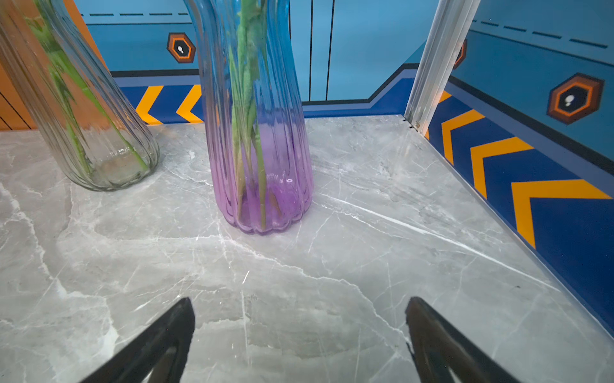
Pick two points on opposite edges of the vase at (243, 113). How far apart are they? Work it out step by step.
Real size ~ 8.4 cm
Edge pixels: (204, 119), (301, 106)
Size in the image = sqrt((301 - 204)**2 + (119 - 106)**2) = 98 px
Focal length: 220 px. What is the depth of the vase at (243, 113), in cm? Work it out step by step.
Distance = focal length * real size / size in the image = 220 * 8.4 / 98 = 18.9 cm
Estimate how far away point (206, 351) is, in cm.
16.1
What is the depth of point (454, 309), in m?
0.183
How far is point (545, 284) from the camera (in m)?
0.200
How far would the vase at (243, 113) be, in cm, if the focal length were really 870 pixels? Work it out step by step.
Distance = focal length * real size / size in the image = 870 * 8.4 / 98 = 74.6 cm
